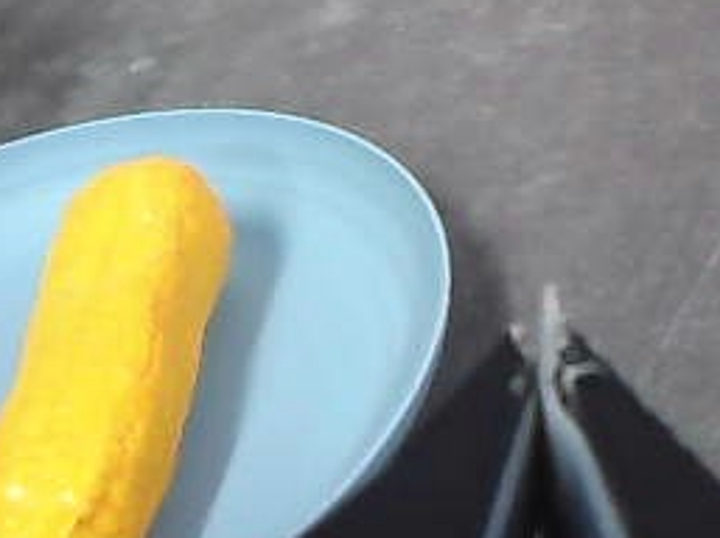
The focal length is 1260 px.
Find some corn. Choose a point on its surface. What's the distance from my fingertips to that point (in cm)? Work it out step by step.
Where the fingertips would meet: at (542, 359), depth ≈ 13.4 cm
Corn: at (82, 449), depth ≈ 25.4 cm
Ahead = object depth − fingertip depth = 25.4 − 13.4 = 12.0 cm
Right of the fingertips ≈ -9.2 cm
Down from the fingertips ≈ 4.1 cm
Straight-line distance = √(ahead² + right² + down²) = √(12.0² + (-9.2)² + 4.1²) = 15.7 cm
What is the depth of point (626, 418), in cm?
10.7
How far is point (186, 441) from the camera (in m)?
0.29
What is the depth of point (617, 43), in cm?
42.8
